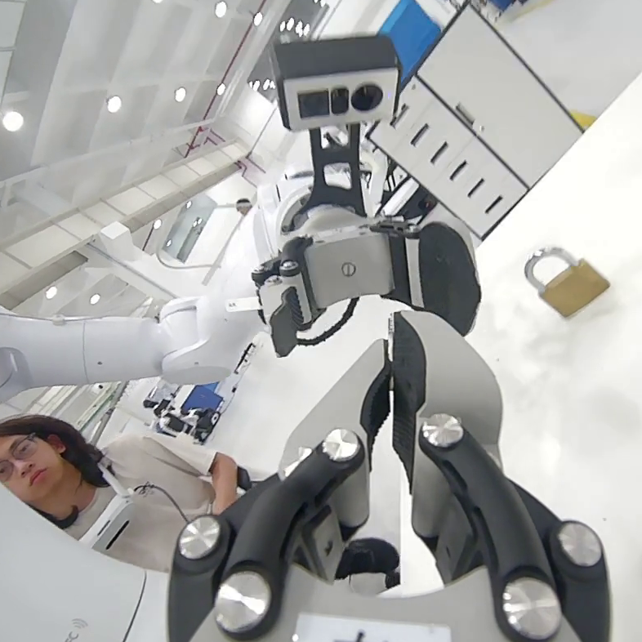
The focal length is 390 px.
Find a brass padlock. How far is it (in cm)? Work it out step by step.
Pixel: (577, 284)
Endpoints: (544, 300), (580, 259)
Apparent size = √((580 − 544)² + (300 − 259)²) = 55 px
Physical size ≈ 4.1 cm
Distance from the camera = focal length × physical size ÷ apparent size = 390 × 4.1 ÷ 55 = 29.1 cm
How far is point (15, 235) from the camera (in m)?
3.819
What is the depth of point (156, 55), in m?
4.120
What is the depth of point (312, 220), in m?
0.251
